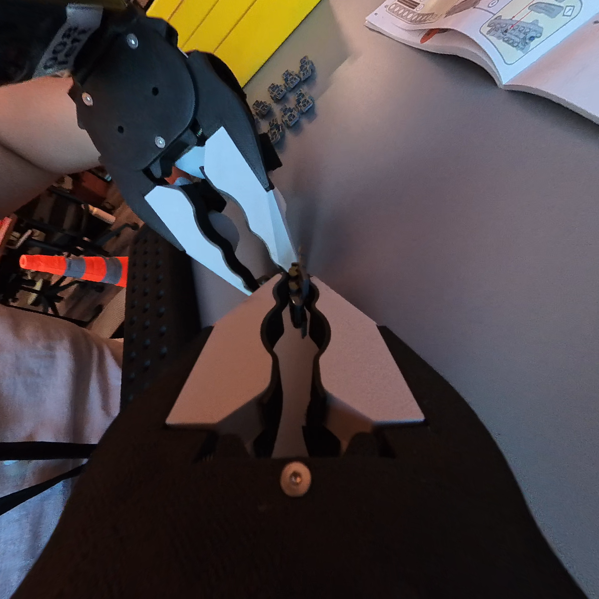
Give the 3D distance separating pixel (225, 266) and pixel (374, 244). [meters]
0.100 m
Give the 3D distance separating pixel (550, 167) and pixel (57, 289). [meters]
3.378 m
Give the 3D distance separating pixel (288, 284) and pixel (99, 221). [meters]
3.419 m
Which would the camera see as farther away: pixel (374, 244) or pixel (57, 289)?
pixel (57, 289)
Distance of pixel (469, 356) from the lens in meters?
0.121 m
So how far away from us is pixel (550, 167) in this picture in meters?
0.127 m
